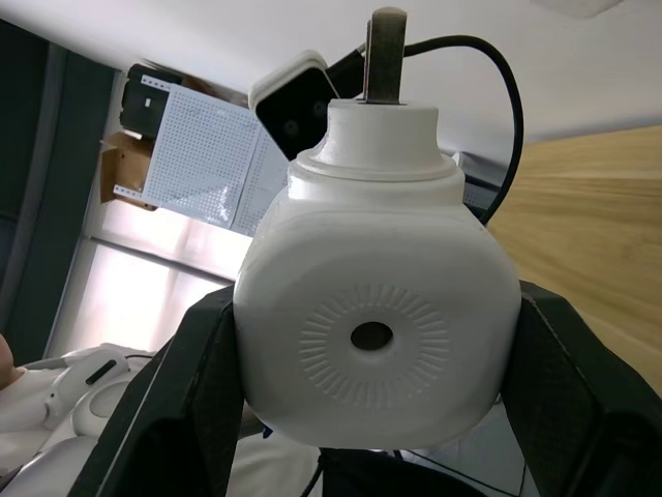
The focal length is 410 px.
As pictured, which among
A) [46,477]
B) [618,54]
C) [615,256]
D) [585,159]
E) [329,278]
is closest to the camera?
[329,278]

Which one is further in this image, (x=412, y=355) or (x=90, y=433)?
(x=90, y=433)

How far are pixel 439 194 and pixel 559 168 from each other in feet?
1.658

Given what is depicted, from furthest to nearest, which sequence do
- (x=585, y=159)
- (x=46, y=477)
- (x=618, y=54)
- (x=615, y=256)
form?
(x=585, y=159) > (x=615, y=256) > (x=618, y=54) > (x=46, y=477)

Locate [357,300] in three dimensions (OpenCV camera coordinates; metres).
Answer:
(0.005, 0.009, 0.077)

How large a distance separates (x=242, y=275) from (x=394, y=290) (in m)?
0.029

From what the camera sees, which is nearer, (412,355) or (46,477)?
(412,355)

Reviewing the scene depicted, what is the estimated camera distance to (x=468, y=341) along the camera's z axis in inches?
3.17

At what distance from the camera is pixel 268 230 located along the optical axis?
0.078 metres

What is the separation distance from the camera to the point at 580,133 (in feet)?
1.652

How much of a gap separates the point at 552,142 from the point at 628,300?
0.284m

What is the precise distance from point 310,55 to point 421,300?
0.159 m

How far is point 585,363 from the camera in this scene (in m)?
0.064

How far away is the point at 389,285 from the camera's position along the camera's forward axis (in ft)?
0.249

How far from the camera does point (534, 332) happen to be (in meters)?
0.078

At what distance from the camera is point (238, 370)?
0.086m

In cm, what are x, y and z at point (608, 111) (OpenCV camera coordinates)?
(28.2, -14.3, 40.5)

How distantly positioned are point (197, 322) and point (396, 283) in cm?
3.9

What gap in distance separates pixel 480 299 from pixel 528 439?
0.096ft

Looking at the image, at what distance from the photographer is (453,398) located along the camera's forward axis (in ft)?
0.281

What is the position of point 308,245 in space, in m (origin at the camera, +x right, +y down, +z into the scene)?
(-0.004, -0.001, 0.074)

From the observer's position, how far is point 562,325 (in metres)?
0.073
